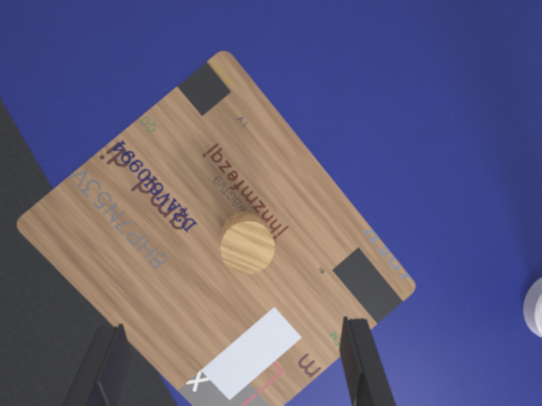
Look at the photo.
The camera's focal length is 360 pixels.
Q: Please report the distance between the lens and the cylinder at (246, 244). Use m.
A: 0.351 meters
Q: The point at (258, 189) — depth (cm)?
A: 42.2 centimeters
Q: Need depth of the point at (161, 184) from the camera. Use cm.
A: 40.9 centimeters
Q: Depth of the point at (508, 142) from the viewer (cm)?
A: 45.4 centimeters
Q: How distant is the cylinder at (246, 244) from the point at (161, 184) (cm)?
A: 13.0 centimeters
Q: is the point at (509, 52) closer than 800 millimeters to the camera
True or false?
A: true
